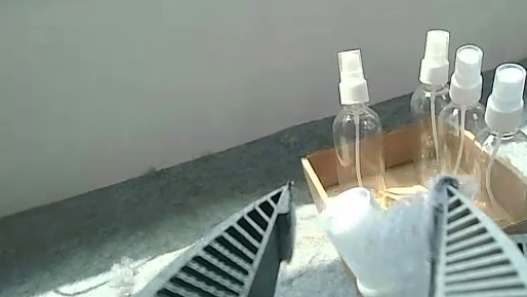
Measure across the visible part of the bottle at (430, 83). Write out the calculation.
Actual size: about 14.2 cm
Opposite edges: (420, 183), (436, 30)
Size in pixels = sqrt((436 - 420)^2 + (183 - 30)^2) = 154 px
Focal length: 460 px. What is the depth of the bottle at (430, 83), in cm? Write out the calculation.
Distance from the camera = focal length * actual size / size in pixels = 460 * 14.2 / 154 = 42.4 cm
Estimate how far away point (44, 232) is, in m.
0.462
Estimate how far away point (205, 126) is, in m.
0.528
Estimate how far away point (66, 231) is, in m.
0.458
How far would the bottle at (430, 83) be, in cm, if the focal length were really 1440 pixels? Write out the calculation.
Distance from the camera = focal length * actual size / size in pixels = 1440 * 14.2 / 154 = 132.8 cm
